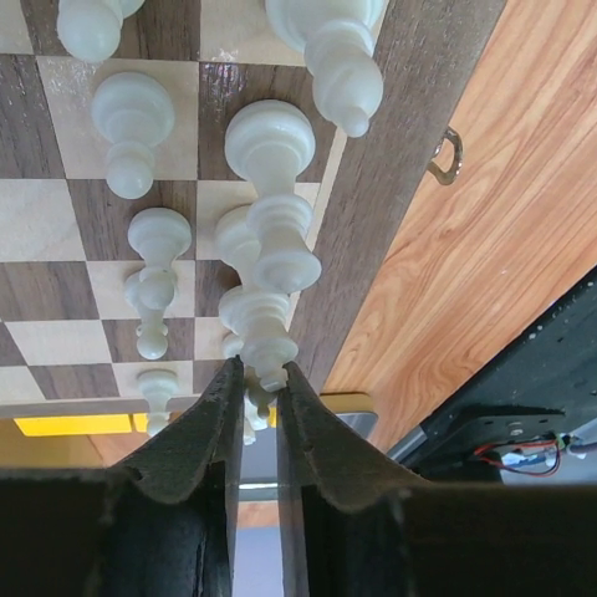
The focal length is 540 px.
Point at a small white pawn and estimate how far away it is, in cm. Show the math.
Pixel: (133, 112)
Endpoints: (108, 140), (173, 125)
Size in the image = √((173 - 108)² + (140 - 125)²) = 67 px
Physical size ≈ 1.3 cm
Depth = focal length × physical size / size in the image = 540 × 1.3 / 67 = 10.5 cm
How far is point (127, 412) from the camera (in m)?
0.24
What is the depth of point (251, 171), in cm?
11.0
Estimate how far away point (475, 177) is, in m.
0.17
